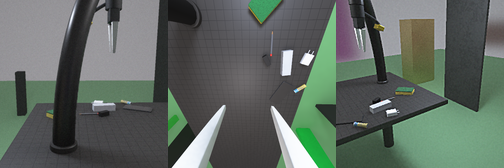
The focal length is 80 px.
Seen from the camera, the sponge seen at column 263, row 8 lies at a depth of twenty-nine centimetres.
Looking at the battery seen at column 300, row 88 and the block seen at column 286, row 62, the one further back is the battery.
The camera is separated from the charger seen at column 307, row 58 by thirty-seven centimetres.
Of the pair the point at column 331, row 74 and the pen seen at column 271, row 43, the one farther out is the point at column 331, row 74.
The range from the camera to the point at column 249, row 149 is eighty centimetres.
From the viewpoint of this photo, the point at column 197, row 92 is forty-nine centimetres away.
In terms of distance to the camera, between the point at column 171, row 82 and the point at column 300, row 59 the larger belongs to the point at column 171, row 82.
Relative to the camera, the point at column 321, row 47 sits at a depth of ninety-one centimetres.
